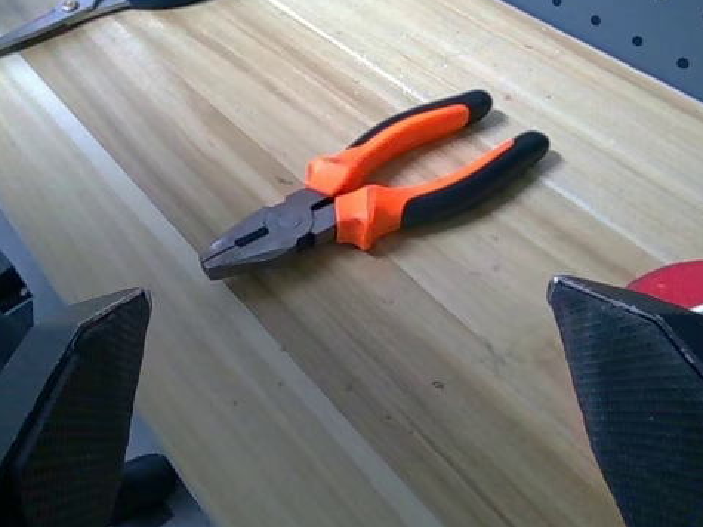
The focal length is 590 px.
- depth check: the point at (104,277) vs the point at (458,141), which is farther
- the point at (458,141)
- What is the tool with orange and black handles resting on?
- It is resting on a wooden surface.
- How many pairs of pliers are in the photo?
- There is one pair of pliers.
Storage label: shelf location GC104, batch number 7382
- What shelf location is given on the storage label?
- The shelf location is GC104.
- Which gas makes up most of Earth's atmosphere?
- Nitrogen makes up most of Earth's atmosphere.
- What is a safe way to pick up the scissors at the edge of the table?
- Hold them by the handle and keep the blades closed and pointed away from people.
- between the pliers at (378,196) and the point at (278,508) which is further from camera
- the pliers at (378,196)
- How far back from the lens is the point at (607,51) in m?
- 0.335 meters
